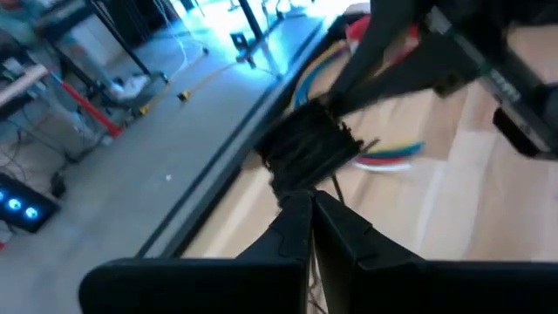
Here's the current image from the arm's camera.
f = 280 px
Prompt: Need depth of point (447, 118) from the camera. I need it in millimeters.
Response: about 365 mm

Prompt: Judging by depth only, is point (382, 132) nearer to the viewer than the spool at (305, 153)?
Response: no

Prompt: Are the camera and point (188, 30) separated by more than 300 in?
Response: no

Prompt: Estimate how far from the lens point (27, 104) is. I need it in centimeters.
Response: about 248.7 cm

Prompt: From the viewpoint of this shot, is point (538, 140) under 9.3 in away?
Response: yes

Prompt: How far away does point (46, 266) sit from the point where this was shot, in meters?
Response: about 1.757 m

